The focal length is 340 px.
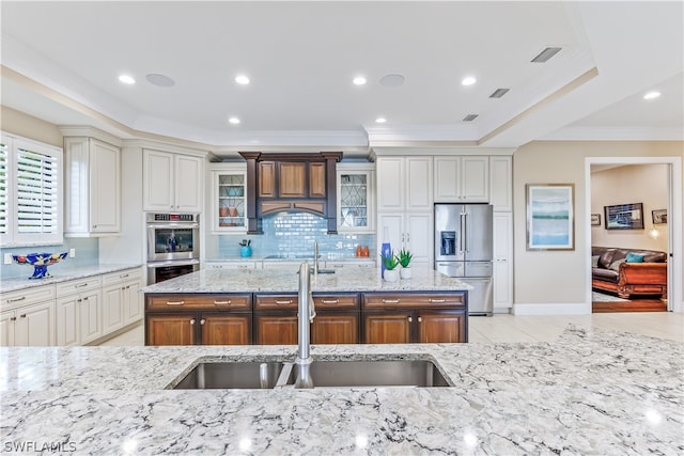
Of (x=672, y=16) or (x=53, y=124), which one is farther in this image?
(x=53, y=124)

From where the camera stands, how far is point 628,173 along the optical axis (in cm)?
767

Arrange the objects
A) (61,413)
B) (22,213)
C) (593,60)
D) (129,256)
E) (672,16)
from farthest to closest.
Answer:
(129,256)
(22,213)
(593,60)
(672,16)
(61,413)

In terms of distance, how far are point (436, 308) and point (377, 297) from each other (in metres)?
0.48

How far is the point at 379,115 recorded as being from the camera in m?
4.49

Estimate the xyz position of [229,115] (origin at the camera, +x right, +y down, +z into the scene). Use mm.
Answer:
(-1471, -1464, 4496)

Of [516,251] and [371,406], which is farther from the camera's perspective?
[516,251]

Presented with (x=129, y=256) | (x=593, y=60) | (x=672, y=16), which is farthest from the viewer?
(x=129, y=256)

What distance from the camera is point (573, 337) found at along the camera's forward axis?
4.34 ft

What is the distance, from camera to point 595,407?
2.49 ft

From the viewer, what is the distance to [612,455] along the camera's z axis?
592 mm

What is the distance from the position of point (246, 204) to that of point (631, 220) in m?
8.10

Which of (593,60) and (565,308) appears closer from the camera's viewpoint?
(593,60)

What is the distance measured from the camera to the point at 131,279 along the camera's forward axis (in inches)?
174

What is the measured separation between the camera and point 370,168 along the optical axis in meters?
5.63

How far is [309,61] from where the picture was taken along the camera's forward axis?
304 cm

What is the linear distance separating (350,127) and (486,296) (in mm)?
3207

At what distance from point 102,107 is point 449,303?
417 cm

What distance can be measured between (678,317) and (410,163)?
14.5ft

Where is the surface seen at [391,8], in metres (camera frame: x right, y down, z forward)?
(0.33, -1.48, 2.32)

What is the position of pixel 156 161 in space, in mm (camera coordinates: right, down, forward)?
(-2579, -921, 4793)

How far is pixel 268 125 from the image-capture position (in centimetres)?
492

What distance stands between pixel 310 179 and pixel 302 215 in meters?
0.71
